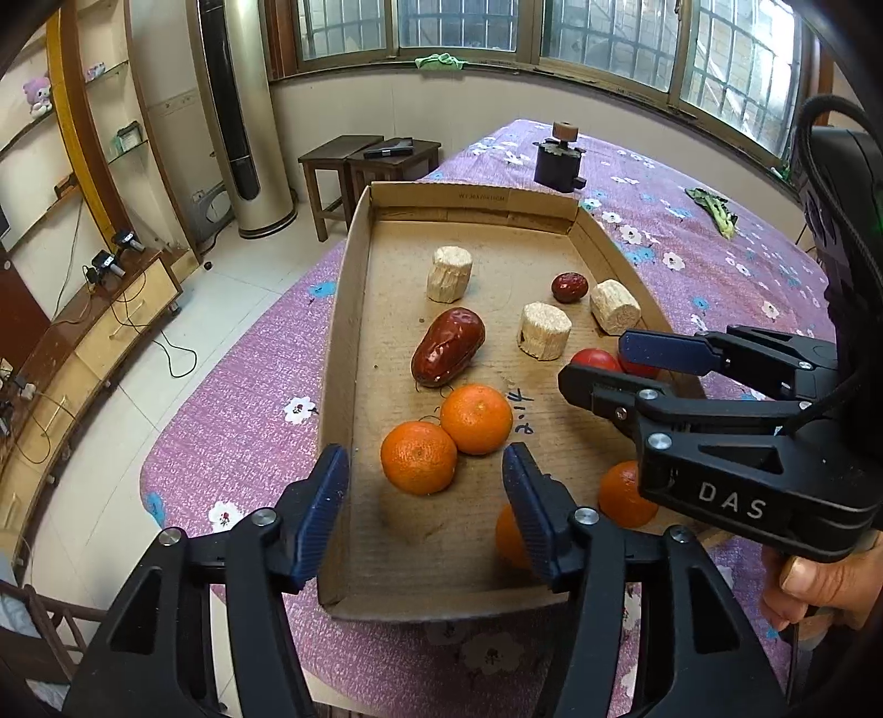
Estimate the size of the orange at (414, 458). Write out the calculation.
Actual size ≈ 3.2 cm
Edge pixels: (379, 458), (457, 458)
Size in the image = 457 - 379 = 78 px
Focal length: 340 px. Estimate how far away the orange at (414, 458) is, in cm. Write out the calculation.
Distance = focal length × actual size / size in the image = 340 × 3.2 / 78 = 13.9 cm
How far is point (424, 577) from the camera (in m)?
0.126
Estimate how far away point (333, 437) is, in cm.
13.8
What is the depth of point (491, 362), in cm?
19.6
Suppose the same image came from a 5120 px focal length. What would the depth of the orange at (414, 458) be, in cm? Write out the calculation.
Distance = focal length × actual size / size in the image = 5120 × 3.2 / 78 = 210.1 cm
